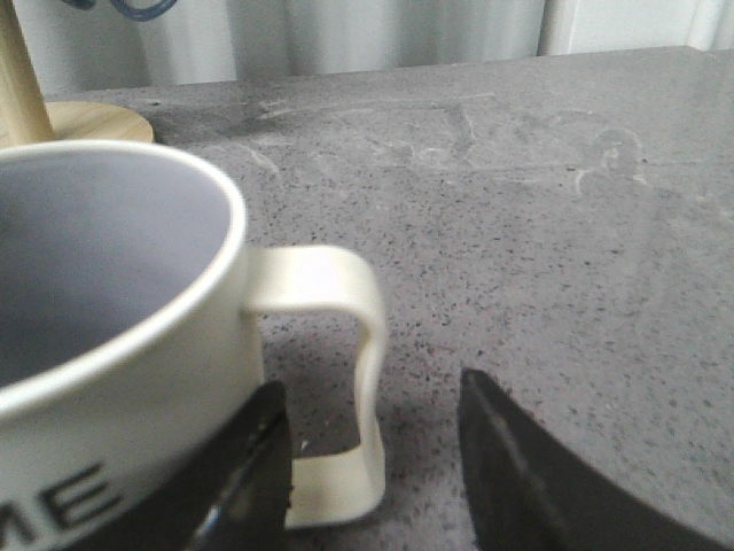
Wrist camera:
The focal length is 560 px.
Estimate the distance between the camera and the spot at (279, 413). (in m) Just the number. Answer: 0.099
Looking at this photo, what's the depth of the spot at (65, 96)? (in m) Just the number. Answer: 0.430
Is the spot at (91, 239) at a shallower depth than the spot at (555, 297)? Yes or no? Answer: yes
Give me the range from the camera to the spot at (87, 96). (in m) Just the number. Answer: 0.426
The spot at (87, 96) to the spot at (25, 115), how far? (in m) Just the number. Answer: 0.129
